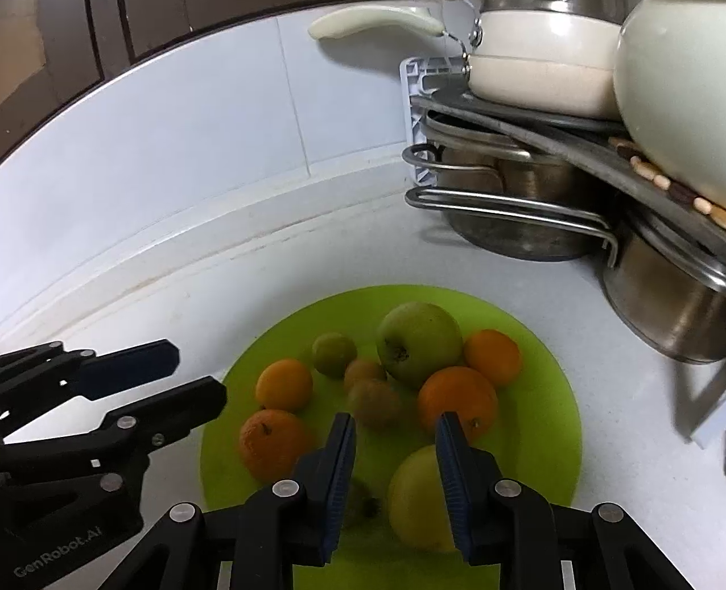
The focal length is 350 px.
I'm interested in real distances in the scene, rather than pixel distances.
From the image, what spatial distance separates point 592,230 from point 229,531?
10.40 inches

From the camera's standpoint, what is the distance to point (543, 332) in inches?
8.94

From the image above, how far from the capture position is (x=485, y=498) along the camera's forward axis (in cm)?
6.8

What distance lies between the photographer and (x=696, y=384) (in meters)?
0.160

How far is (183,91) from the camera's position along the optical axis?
0.284 metres

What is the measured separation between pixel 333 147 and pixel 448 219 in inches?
6.26

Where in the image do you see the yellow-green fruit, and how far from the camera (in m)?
[419,500], 0.119 m

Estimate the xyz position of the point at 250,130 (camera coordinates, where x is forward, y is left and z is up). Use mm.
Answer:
(338, 124, 179)

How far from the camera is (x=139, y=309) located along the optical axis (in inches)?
13.36

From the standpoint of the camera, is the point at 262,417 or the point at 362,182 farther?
the point at 362,182

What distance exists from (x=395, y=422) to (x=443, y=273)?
0.150 meters

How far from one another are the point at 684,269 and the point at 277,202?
38.6 centimetres

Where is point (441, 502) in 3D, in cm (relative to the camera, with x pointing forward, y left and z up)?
(11.5, -2.9, -7.9)

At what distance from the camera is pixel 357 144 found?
0.389 m

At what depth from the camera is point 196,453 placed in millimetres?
199

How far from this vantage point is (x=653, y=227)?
168mm

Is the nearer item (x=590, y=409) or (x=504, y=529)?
(x=504, y=529)

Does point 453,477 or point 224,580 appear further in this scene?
point 224,580
